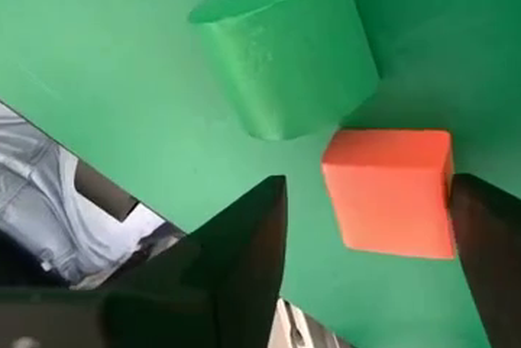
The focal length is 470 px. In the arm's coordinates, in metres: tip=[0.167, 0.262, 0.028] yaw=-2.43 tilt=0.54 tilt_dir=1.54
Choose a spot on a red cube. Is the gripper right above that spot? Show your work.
Red cube: at (391, 193)
Spot straight below the gripper: (368, 189)
Offset right in the picture ≈ 0.005 m
Offset up in the picture ≈ 0.001 m
Picture right, in the arm's axes = (cos(yaw), sin(yaw)) = (cos(-2.43), sin(-2.43)) = (-0.757, -0.653)
Picture up, in the arm's axes = (-sin(yaw), cos(yaw)) = (0.653, -0.757)
Move = offset right · picture right + offset up · picture up = 0.005 · (-0.757, -0.653) + 0.001 · (0.653, -0.757) = (-0.003, -0.004) m
New position = tip + move = (0.167, 0.262) + (-0.003, -0.004) = (0.164, 0.258) m
Distance to move = √((-0.003)² + (-0.004)²) = 0.005 m
Lined up (within 0.02 m)? 0.005 < 0.02, so yes
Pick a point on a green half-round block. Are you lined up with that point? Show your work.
Green half-round block: at (288, 51)
Spot straight below the gripper: (368, 189)
Offset right in the picture ≈ -0.016 m
Offset up in the picture ≈ 0.039 m
Picture right, in the arm's axes = (cos(yaw), sin(yaw)) = (cos(-2.43), sin(-2.43)) = (-0.757, -0.653)
Picture up, in the arm's axes = (-sin(yaw), cos(yaw)) = (0.653, -0.757)
Move = offset right · picture right + offset up · picture up = -0.016 · (-0.757, -0.653) + 0.039 · (0.653, -0.757) = (0.038, -0.019) m
New position = tip + move = (0.167, 0.262) + (0.038, -0.019) = (0.205, 0.243) m
Distance to move = √(0.038² + (-0.019)²) = 0.042 m
Lined up (within 0.02 m)? 0.042 ≥ 0.02, so no
